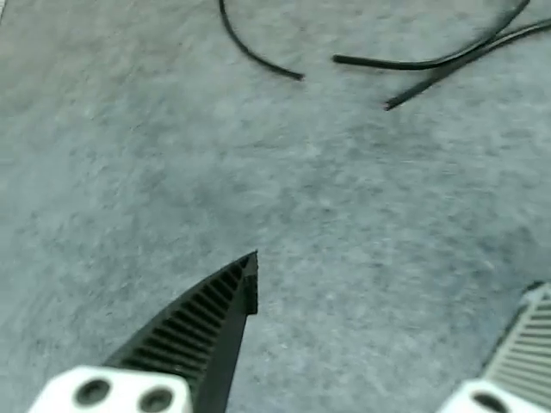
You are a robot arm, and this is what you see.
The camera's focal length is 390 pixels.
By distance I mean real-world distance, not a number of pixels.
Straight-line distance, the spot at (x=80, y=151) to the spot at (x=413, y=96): 0.222m.
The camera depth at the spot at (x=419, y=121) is 0.212m.
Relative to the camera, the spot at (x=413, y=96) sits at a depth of 0.216m.
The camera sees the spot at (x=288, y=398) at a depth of 0.204m.
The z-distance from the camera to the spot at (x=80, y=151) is 0.274m.
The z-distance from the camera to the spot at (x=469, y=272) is 0.191m.
